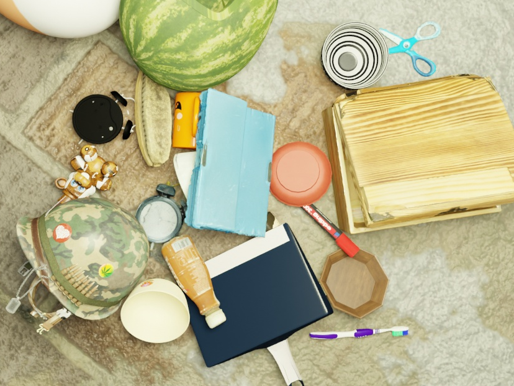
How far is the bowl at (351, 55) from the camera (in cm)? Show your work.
Edges: (321, 55), (388, 55)
True span across the line of sight ≈ 12.4 cm
Span in the image = 388 − 321 = 67 px
Focal length ≈ 570 px
Depth = focal length × true span ÷ span in the image = 570 × 12.4 ÷ 67 = 105.5 cm
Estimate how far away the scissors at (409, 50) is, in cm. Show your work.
Edges: (379, 30), (440, 30)
True span across the line of sight ≈ 11.6 cm
Span in the image = 440 − 379 = 61 px
Depth = focal length × true span ÷ span in the image = 570 × 11.6 ÷ 61 = 108.4 cm
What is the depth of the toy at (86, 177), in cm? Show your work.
Edges: (97, 153), (57, 203)
True span across the line of sight ≈ 11.5 cm
Span in the image = √((97 − 57)² + (203 − 153)²) = 64 px
Depth = focal length × true span ÷ span in the image = 570 × 11.5 ÷ 64 = 102.4 cm
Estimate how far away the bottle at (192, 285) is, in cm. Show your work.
Edges: (172, 238), (217, 326)
True span across the line of sight ≈ 17.3 cm
Span in the image = √((217 − 172)² + (326 − 238)²) = 99 px
Depth = focal length × true span ÷ span in the image = 570 × 17.3 ÷ 99 = 99.6 cm
